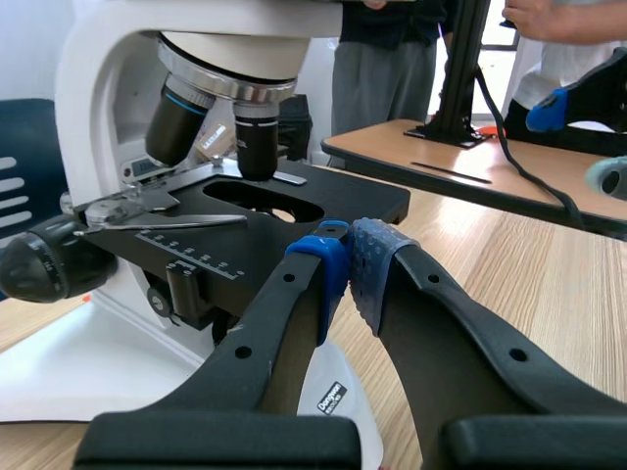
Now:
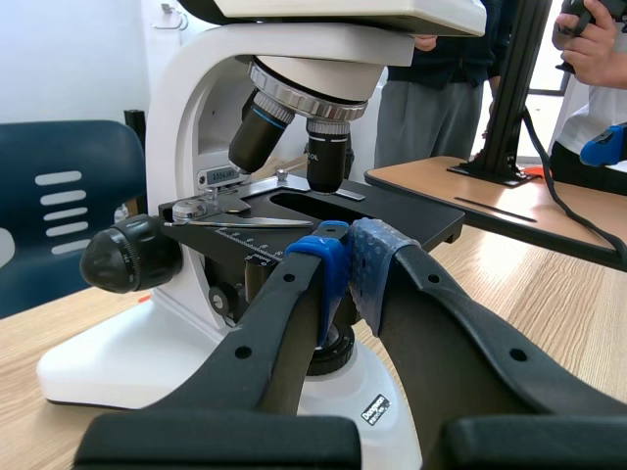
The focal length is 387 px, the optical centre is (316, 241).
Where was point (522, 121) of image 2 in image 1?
[475, 80]
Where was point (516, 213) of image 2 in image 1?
[472, 176]
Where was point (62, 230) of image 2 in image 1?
[3, 222]
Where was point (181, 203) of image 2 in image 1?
[97, 205]
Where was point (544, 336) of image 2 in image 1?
[498, 300]
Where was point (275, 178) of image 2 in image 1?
[210, 165]
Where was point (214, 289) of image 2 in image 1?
[152, 290]
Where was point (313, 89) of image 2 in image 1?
[230, 70]
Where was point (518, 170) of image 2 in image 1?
[473, 131]
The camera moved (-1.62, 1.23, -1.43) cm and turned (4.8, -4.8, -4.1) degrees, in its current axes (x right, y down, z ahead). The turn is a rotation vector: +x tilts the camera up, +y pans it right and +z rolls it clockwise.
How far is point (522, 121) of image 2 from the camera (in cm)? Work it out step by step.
Same point in image 1: (475, 80)
Lens distortion: small
Without the rotation = (475, 80) rotated by (-4.8, 4.8, 4.1) degrees = (519, 124)
Disparity in x = 519 − 522 = -3 px, too small to triangulate
Depth ≈ 104.2 cm
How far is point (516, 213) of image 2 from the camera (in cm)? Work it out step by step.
Same point in image 1: (472, 176)
Lens distortion: small
Without the rotation = (472, 176) rotated by (-4.8, 4.8, 4.1) degrees = (513, 220)
Disparity in y = 220 − 213 = 7 px, too small to triangulate
Depth ≈ 79.1 cm
